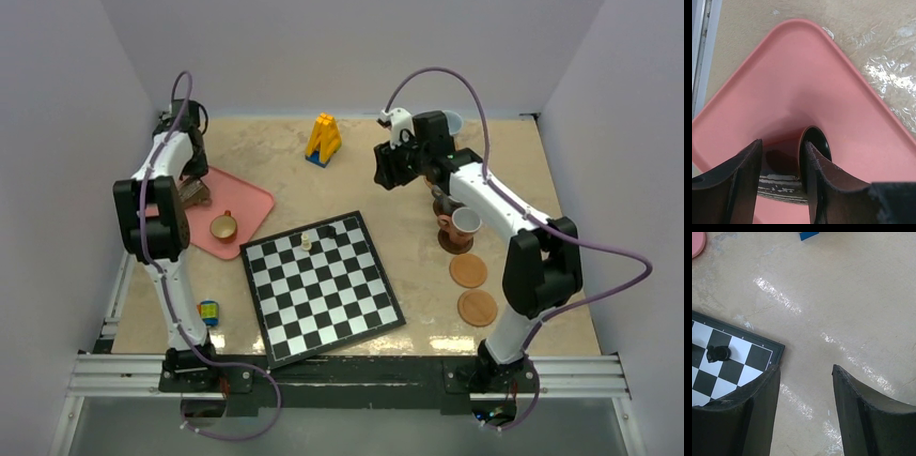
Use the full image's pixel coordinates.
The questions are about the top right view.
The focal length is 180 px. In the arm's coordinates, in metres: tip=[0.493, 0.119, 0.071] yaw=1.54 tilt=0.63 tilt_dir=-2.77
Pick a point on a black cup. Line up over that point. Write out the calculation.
Black cup: at (820, 142)
Going straight down, the gripper lands at: (796, 125)
Gap right in the image ≈ 0.026 m
Gap up in the image ≈ -0.013 m
Image right, in the arm's axes = (cos(yaw), sin(yaw)) = (cos(1.54), sin(1.54)) = (0.031, 1.000)
Image up, in the arm's axes = (-sin(yaw), cos(yaw)) = (-1.000, 0.031)
Move = gap right * image right + gap up * image up = 0.026 * (0.031, 1.000) + (-0.013) * (-1.000, 0.031) = (0.014, 0.026) m
Target = tip + move = (0.493, 0.119) + (0.014, 0.026) = (0.507, 0.145) m
Distance to move = sqrt(0.014^2 + 0.026^2) = 0.030 m
Lined up to begin with (within 0.02 m)? 0.030 >= 0.02, so no
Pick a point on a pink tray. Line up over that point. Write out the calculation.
Pink tray: at (794, 70)
Going straight down, the gripper lands at: (796, 125)
Gap right in the image ≈ -0.003 m
Gap up in the image ≈ 0.057 m
Image right, in the arm's axes = (cos(yaw), sin(yaw)) = (cos(1.54), sin(1.54)) = (0.031, 1.000)
Image up, in the arm's axes = (-sin(yaw), cos(yaw)) = (-1.000, 0.031)
Move = gap right * image right + gap up * image up = -0.003 * (0.031, 1.000) + 0.057 * (-1.000, 0.031) = (-0.057, -0.001) m
Target = tip + move = (0.493, 0.119) + (-0.057, -0.001) = (0.436, 0.118) m
Distance to move = sqrt((-0.057)^2 + (-0.001)^2) = 0.057 m
Lined up to begin with (within 0.02 m)? 0.057 >= 0.02, so no
